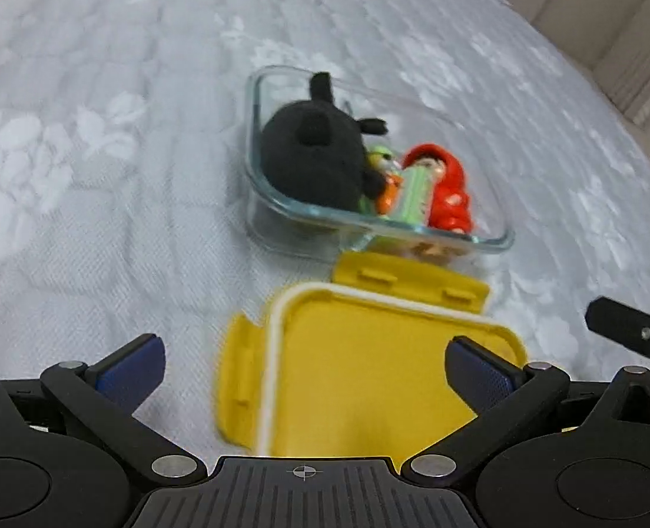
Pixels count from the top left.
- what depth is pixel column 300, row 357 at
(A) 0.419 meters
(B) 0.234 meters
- B
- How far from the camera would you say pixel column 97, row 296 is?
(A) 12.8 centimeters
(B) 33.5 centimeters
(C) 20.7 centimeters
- C
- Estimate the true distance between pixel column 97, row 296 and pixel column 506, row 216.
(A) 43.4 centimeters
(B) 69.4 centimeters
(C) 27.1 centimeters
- C
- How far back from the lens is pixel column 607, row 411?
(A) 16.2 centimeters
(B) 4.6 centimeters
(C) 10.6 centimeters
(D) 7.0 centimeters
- D
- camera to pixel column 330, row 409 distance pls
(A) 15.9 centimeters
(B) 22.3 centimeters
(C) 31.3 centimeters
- B
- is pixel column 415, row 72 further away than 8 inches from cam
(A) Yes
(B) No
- A
